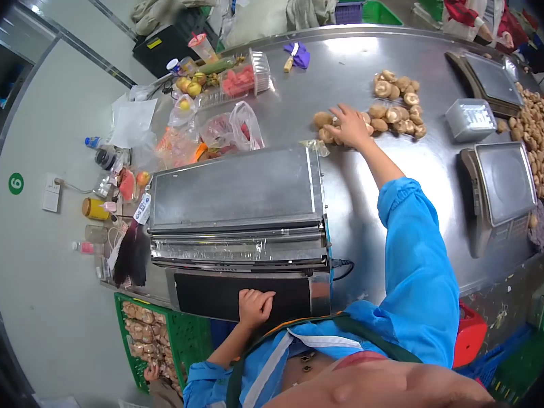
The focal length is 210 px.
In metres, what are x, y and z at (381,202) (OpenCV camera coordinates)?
(0.218, -0.002, 0.376)

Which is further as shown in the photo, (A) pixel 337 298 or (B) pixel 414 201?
(A) pixel 337 298

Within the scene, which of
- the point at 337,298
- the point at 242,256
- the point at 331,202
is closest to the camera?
the point at 242,256

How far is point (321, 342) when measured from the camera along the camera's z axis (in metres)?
0.21

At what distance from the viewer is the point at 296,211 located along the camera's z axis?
43.2 centimetres

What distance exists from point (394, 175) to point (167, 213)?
1.894 feet

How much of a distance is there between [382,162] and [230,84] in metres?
0.62

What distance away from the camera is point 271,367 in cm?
20.2

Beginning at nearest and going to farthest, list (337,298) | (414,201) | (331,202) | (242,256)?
1. (414,201)
2. (242,256)
3. (337,298)
4. (331,202)

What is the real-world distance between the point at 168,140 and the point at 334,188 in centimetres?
67.2

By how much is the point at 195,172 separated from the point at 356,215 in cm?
46.5

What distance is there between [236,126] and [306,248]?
1.155 feet

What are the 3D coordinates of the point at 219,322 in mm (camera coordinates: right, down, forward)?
(-263, 607, 919)

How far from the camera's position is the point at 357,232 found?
1.849 ft

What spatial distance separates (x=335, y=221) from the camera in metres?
0.57

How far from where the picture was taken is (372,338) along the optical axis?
195 millimetres

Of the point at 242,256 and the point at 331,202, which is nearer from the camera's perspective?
the point at 242,256

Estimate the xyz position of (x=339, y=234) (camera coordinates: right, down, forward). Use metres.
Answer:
(0.188, 0.087, 0.563)

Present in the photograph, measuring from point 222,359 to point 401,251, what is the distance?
434 millimetres

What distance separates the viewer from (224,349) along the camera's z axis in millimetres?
392

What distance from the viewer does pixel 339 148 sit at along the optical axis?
61.1 centimetres

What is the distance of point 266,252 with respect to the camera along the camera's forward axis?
0.44 m
